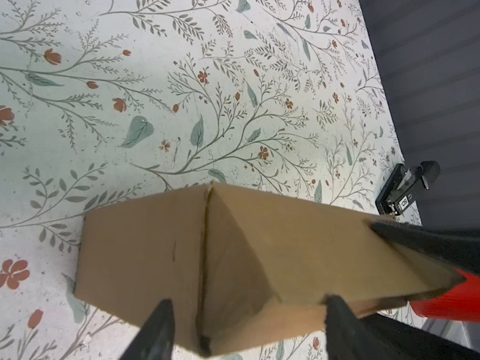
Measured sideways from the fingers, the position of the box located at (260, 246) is 0.004 m to the right.
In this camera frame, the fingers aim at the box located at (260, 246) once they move up.
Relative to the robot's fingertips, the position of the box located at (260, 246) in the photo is higher.
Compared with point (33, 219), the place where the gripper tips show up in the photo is lower.
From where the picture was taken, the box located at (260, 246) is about 0.094 m away.
